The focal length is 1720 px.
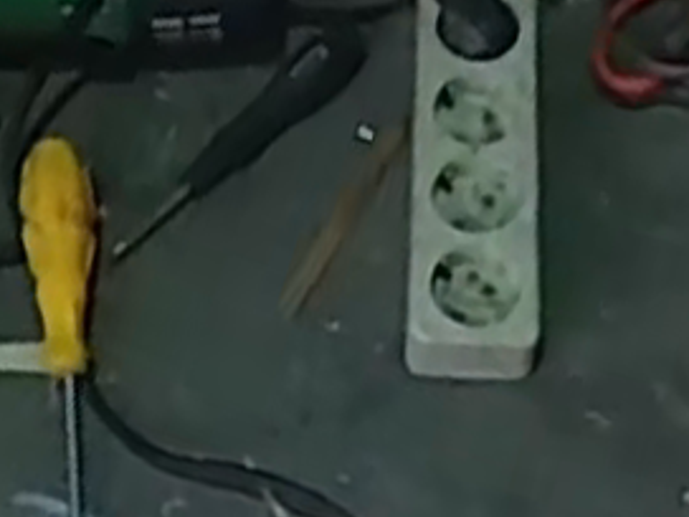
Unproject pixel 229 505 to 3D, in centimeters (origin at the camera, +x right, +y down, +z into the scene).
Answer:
(-4.9, 10.4, 72.9)

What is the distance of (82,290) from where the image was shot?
0.752 metres

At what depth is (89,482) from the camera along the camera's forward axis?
0.735 m

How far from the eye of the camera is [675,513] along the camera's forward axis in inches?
28.86

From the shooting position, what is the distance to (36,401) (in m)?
0.749

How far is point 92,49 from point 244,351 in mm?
159

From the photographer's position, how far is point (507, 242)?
29.81 inches

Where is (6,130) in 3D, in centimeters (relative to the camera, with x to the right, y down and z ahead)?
(-15.9, -6.0, 80.8)

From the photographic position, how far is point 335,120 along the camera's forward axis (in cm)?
81.9

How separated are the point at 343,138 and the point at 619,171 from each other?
0.130 meters

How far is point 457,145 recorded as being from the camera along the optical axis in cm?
77.6

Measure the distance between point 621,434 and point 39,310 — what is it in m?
0.261

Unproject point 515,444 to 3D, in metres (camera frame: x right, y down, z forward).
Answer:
(0.073, 0.080, 0.742)

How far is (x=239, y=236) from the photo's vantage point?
2.569 feet

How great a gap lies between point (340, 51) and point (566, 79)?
11.0cm

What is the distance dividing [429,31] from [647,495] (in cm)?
23.6

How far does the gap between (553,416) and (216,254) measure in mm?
167

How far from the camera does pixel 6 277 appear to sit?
30.35 inches
